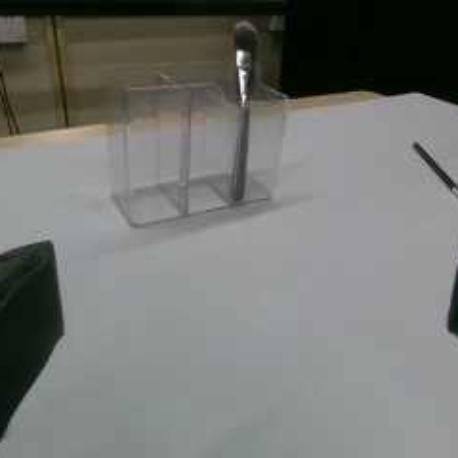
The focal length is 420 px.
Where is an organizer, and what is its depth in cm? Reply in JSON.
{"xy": [176, 109], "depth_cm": 26.8}
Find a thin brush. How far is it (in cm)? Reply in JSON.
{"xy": [245, 33], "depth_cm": 32.8}
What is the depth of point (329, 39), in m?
1.435
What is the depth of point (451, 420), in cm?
18.9
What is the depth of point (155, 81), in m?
0.305
